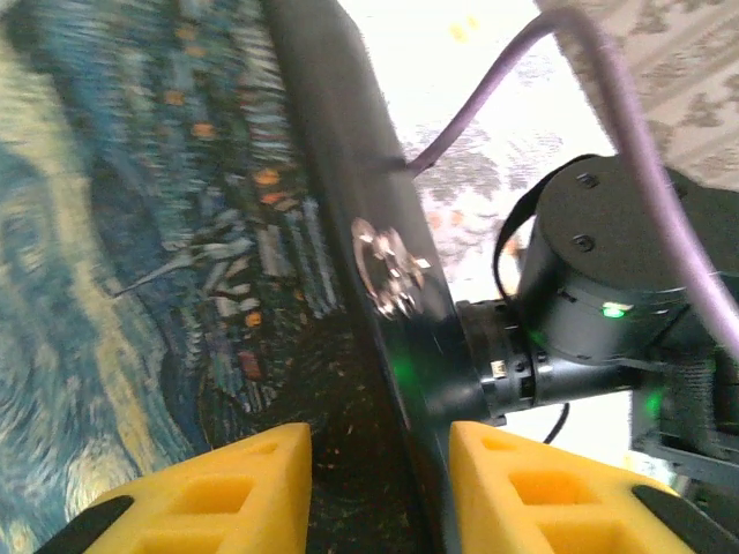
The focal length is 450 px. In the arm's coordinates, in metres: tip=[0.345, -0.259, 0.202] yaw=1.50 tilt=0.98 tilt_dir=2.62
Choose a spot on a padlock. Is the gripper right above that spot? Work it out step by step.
Padlock: pixel (386, 268)
Spot straight below the gripper: (195, 455)
Error right in the image ≈ 0.001 m
Error up in the image ≈ 0.039 m
Image right, in the arm's axes = (cos(yaw), sin(yaw)) = (cos(1.50), sin(1.50)) = (0.071, 0.997)
Image up, in the arm's axes = (-sin(yaw), cos(yaw)) = (-0.997, 0.071)
Move = error right × image right + error up × image up = 0.001 × (0.071, 0.997) + 0.039 × (-0.997, 0.071) = (-0.039, 0.004) m
New position = tip + move = (0.345, -0.259) + (-0.039, 0.004) = (0.306, -0.255) m
Length of the move = √((-0.039)² + 0.004²) = 0.039 m
Lined up (within 0.02 m)? 0.039 ≥ 0.02, so no
